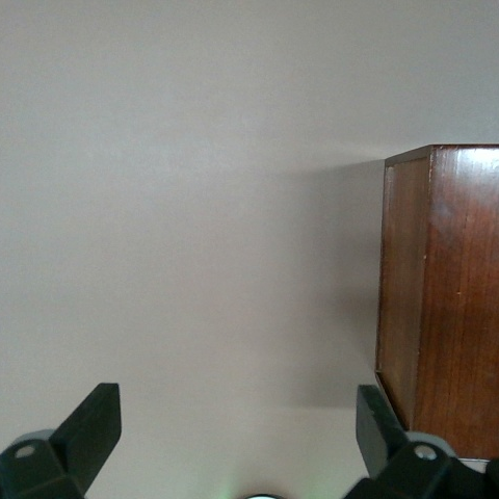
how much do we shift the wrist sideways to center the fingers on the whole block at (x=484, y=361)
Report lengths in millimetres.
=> right: 249
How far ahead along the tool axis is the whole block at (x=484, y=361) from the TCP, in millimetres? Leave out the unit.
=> 262
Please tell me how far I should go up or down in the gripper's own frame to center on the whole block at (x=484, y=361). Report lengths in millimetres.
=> down: 77
